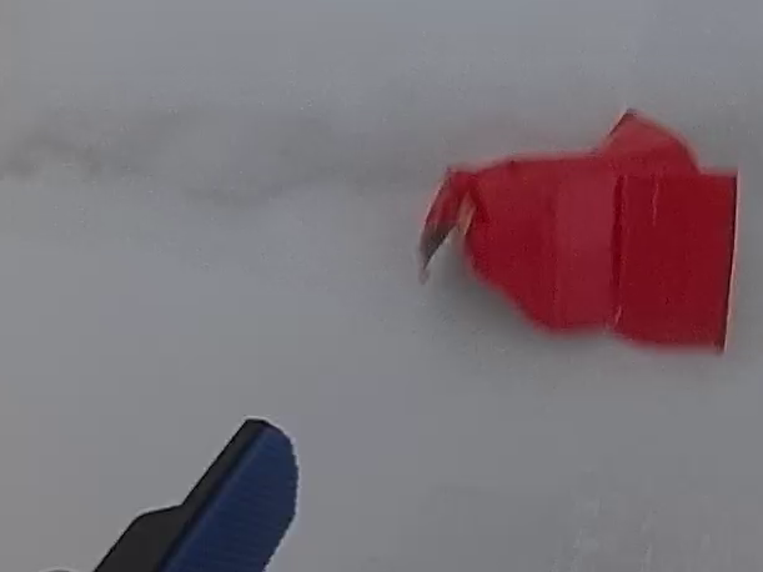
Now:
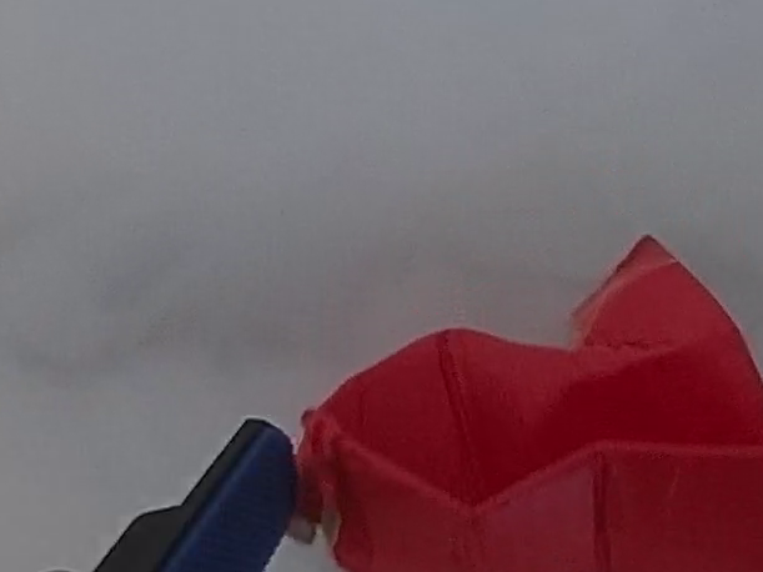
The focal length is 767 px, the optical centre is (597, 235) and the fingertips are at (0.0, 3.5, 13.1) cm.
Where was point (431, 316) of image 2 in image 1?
[500, 154]
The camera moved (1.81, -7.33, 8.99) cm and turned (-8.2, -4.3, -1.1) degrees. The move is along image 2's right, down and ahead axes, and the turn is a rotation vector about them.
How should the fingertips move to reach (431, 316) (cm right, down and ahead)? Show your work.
In image 1: (500, 154)
Lens distortion: small
Corrected for the turn = (500, 154) rotated by (8.2, 4.3, 1.1) degrees = (559, 40)
Parallax in y = 40 - 316 = -276 px
Pixels from centre = 40 - 235 = -195 px
Depth = (focal length · move down - pixels from centre · move ahead) / parallax = (767 · (-7.33) - (-195) · 8.99) / (-276) = (-5622.11 - (-1753.05)) / (-276) = -3869.06 / (-276) = 14.0 cm
Right of the camera = (x - centre x) · depth / focal length = (431 - 597) · 14.0 / 767 = -3.0 cm
Down from the camera = (y - centre y) · depth / focal length = (316 - 235) · 14.0 / 767 = 1.5 cm
Offset = (right, down, depth) - fingertips = (-3.0, 1.5, 14.0) - (0.0, 3.5, 13.1) = (-3.0, -2.0, 0.9) cm
Would closing now pinch that exact spot? maybe
